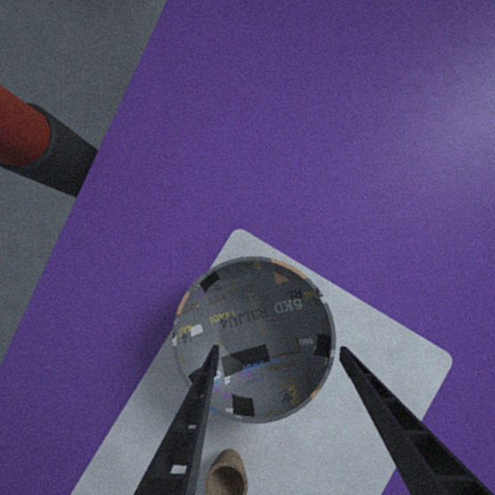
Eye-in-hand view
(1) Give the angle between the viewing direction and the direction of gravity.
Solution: About 5 degrees
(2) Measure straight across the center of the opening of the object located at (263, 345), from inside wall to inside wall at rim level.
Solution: About 16 cm
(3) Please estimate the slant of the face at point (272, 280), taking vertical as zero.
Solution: About 54 degrees
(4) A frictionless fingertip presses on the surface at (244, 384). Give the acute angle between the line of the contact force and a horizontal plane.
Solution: About 54 degrees
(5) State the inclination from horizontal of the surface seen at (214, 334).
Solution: About 27 degrees
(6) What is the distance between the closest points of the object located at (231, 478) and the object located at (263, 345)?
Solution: About 5 cm
